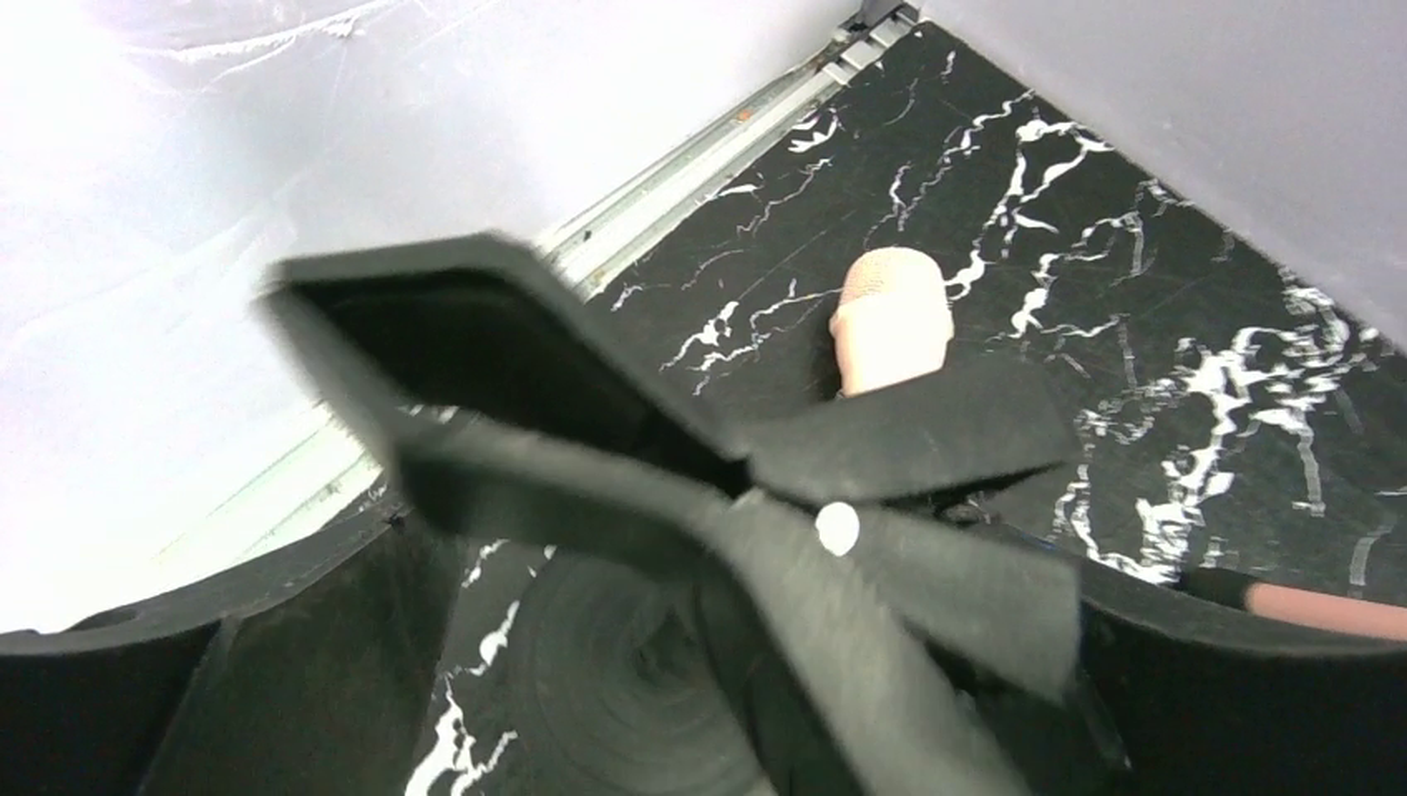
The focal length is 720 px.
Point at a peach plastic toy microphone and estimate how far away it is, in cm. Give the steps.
Pixel: (891, 322)
Edges: (830, 329), (947, 307)
Apparent size = sqrt((947 - 830)^2 + (329 - 307)^2) = 119 px
Real size: about 4.9 cm
Depth = focal length * real size / apparent size = 720 * 4.9 / 119 = 29.6 cm
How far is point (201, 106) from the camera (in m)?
0.17
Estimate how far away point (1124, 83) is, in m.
0.38
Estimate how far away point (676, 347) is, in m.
0.32
